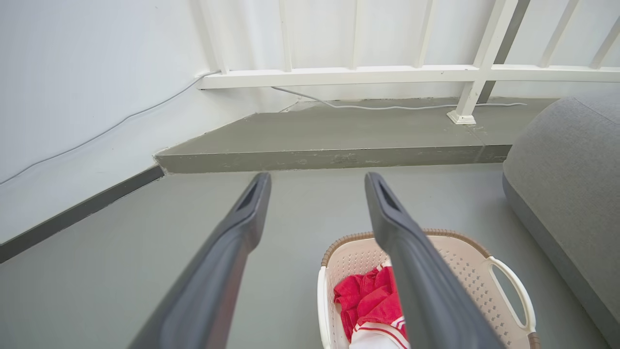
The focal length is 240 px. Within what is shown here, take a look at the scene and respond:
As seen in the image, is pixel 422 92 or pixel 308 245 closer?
pixel 308 245

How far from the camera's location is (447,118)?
83.8 centimetres

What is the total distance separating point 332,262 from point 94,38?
687 mm

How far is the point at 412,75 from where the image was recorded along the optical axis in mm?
700

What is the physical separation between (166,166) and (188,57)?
1.112 feet

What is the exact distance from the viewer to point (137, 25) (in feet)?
1.773

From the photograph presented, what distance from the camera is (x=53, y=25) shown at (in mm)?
438

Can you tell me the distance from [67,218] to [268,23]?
82.9 cm

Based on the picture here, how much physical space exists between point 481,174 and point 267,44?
32.02 inches

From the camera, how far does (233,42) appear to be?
724 millimetres

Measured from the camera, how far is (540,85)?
0.911 meters

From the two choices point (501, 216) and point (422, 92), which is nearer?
point (501, 216)

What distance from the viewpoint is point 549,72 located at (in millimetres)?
686

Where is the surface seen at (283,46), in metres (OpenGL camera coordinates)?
(-0.069, 0.335, -0.656)

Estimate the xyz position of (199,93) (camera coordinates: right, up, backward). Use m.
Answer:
(-0.336, 0.227, -0.724)

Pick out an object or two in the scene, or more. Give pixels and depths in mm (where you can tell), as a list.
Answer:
- basket [465,261]: 420 mm
- thin cable [387,108]
- dark skirting [77,213]: 631 mm
- white railing [387,72]: 694 mm

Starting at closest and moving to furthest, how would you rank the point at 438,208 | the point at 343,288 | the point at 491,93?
1. the point at 343,288
2. the point at 438,208
3. the point at 491,93

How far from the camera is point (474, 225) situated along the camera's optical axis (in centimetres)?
58.0
